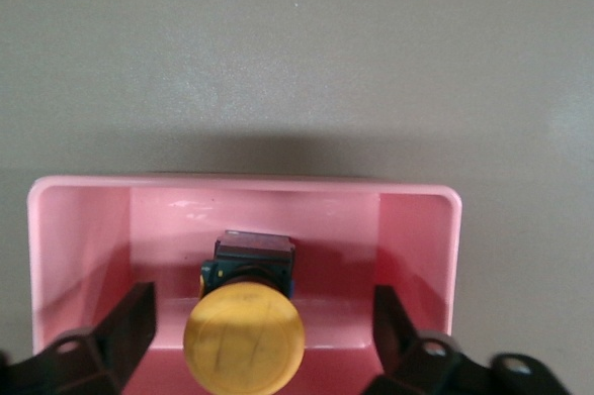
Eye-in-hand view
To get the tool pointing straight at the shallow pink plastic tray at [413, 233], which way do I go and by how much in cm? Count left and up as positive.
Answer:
[-6.2, 2.5]
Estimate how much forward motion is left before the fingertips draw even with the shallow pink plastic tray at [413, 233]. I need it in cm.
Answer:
0.5
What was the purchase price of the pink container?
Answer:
The photo cannot show this.
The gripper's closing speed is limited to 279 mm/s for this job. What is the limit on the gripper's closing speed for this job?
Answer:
279 mm/s.
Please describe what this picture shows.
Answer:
A pink plastic container on a plain grey surface holds a dark device with a round yellow cap, with two black gripper fingers visible at the lower edge.
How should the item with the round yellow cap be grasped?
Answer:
Gently, by its sides, without pressing the cap.
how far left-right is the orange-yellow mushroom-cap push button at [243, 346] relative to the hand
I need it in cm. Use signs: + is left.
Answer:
0.5
